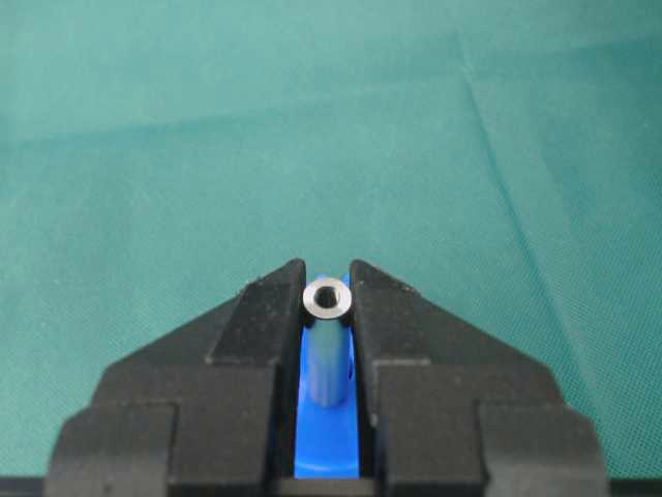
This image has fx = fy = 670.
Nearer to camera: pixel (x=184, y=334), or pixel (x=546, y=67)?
Pixel (x=184, y=334)
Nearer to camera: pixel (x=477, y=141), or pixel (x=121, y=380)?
Pixel (x=121, y=380)
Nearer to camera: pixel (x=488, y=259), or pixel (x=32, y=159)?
Pixel (x=488, y=259)
